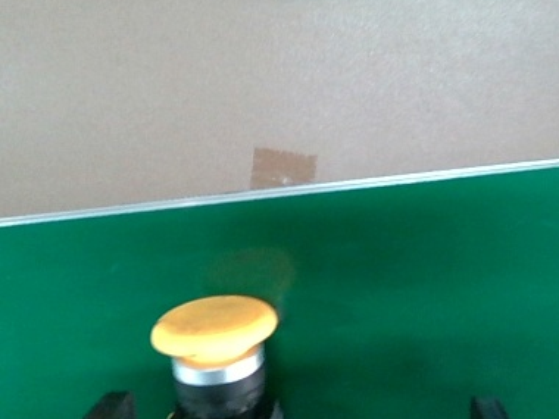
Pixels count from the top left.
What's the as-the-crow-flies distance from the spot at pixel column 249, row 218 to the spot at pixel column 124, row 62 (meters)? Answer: About 0.121 meters.
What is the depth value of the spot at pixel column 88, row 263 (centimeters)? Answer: It's 20.9 centimeters away.
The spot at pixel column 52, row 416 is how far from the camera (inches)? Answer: Close to 8.8 inches.
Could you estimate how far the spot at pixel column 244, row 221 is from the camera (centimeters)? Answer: I'd estimate 19.6 centimeters.
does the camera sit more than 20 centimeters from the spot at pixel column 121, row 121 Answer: yes
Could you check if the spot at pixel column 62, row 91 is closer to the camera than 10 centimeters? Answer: no
